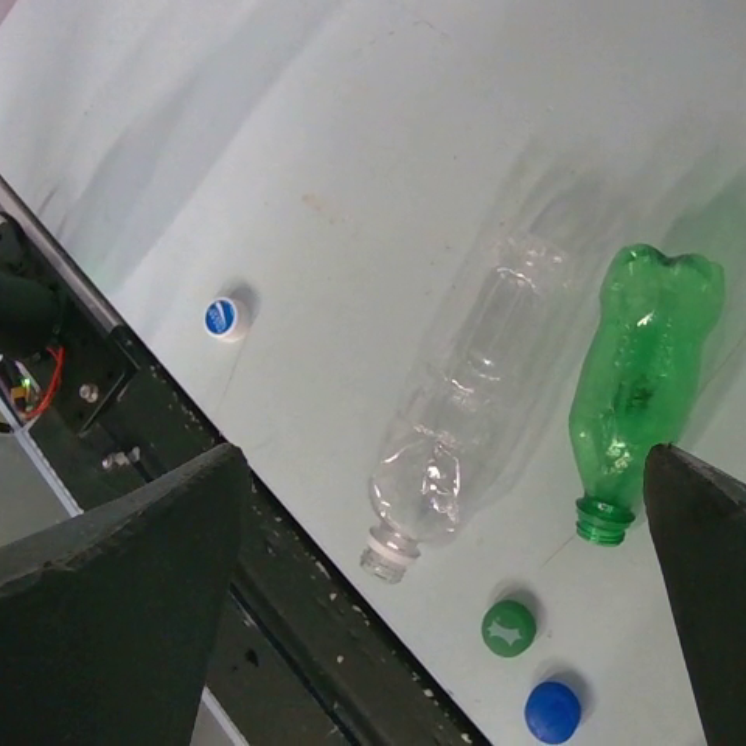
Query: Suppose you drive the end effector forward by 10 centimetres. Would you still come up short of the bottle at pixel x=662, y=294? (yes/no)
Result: yes
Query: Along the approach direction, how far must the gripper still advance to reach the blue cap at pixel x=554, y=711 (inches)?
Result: roughly 0.3 inches
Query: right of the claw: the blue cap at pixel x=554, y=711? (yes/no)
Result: yes
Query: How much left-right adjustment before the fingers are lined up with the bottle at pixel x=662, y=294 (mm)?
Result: 106 millimetres right
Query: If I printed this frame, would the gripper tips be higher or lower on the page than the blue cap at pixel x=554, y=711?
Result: higher
